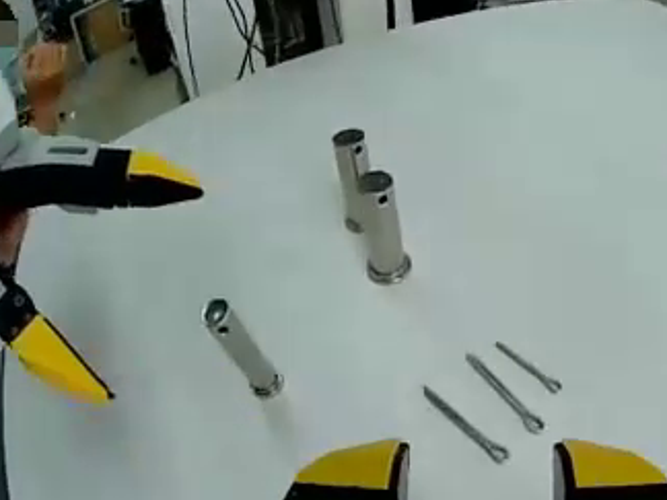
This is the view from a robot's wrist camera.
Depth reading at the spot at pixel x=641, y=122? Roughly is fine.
32 cm
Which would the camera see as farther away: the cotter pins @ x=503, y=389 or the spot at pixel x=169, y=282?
The spot at pixel x=169, y=282
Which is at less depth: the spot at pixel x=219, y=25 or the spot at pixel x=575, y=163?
The spot at pixel x=575, y=163
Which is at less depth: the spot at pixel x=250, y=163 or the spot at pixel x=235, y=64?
The spot at pixel x=250, y=163
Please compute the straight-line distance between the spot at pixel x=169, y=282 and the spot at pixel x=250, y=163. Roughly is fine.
13 cm
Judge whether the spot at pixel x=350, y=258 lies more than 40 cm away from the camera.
No
